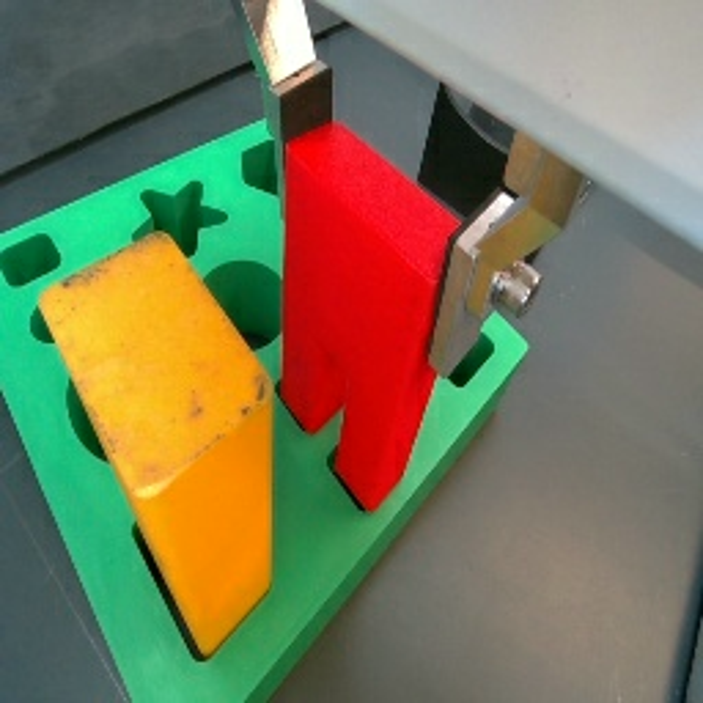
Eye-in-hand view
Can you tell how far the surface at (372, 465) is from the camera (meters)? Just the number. 0.180
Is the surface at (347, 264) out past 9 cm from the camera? Yes
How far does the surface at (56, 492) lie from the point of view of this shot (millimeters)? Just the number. 176
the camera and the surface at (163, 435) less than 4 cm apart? No
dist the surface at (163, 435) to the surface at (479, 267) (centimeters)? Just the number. 7.7
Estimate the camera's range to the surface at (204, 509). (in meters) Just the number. 0.098
